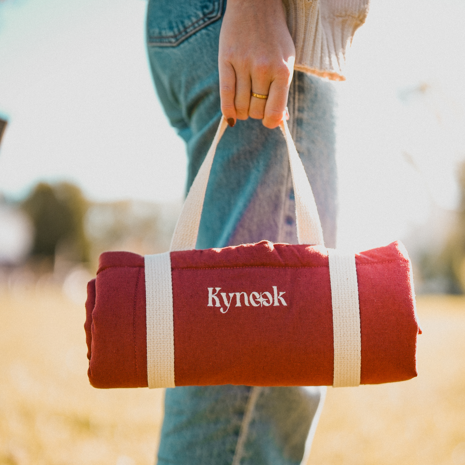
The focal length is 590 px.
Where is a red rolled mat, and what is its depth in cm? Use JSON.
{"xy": [251, 327], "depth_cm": 61.2}
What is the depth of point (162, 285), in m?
0.62
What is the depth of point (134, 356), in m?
0.61
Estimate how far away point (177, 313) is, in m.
0.61
